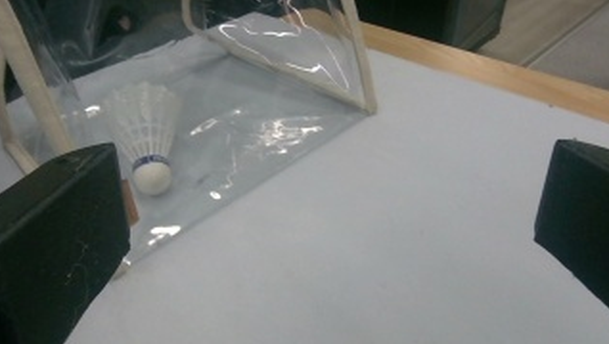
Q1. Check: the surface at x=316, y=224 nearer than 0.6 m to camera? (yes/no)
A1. yes

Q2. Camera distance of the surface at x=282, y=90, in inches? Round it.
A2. 16

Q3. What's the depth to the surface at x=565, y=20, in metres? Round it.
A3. 2.22

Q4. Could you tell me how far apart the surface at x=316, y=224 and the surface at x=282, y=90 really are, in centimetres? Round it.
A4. 18

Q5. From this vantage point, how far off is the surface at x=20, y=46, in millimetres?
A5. 171

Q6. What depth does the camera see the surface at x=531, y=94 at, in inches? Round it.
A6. 16

